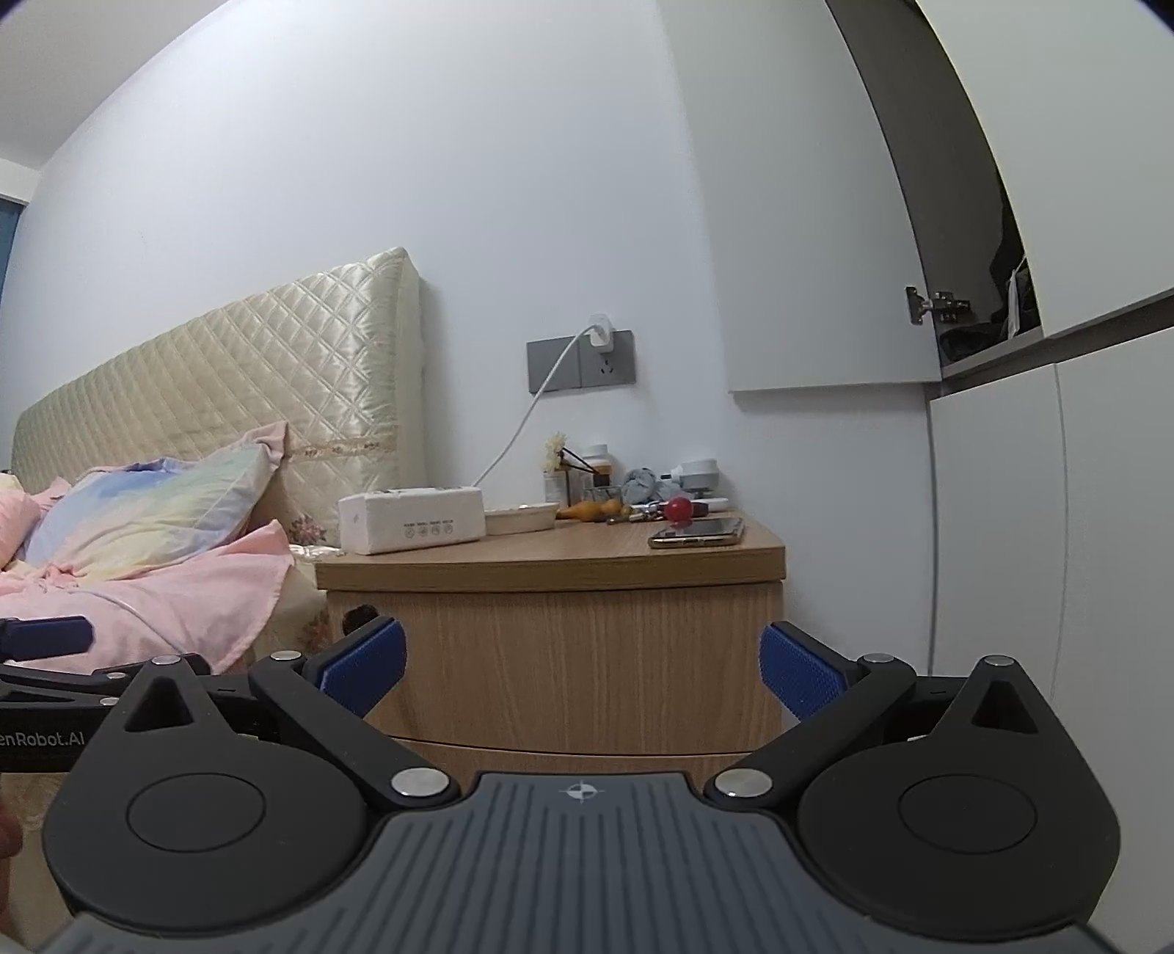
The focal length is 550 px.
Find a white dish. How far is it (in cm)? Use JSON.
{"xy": [527, 518], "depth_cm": 65.7}
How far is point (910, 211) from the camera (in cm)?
70.7
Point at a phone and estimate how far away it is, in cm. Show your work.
Position in the image: (723, 531)
Edges: (653, 534), (743, 531)
Apparent size = √((743 − 653)² + (534 − 531)²) = 90 px
Real size ≈ 7.4 cm
Depth = focal length × real size ÷ apparent size = 550 × 7.4 ÷ 90 = 45.2 cm
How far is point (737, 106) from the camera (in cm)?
76.4
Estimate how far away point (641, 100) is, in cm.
82.5
